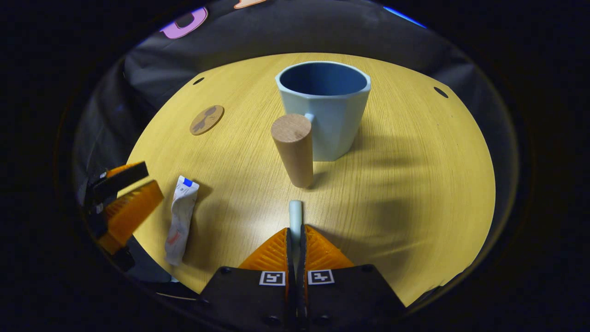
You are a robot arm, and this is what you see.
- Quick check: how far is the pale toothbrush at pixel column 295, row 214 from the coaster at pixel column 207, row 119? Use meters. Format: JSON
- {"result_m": 0.252}
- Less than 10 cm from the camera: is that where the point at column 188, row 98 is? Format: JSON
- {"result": false}
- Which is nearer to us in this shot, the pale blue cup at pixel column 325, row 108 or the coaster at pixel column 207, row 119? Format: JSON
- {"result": "pale blue cup"}
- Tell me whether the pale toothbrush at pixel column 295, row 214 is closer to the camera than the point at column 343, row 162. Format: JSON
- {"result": true}
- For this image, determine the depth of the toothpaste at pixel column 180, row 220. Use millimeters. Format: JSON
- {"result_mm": 138}
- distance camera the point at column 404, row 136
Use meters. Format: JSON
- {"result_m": 0.164}
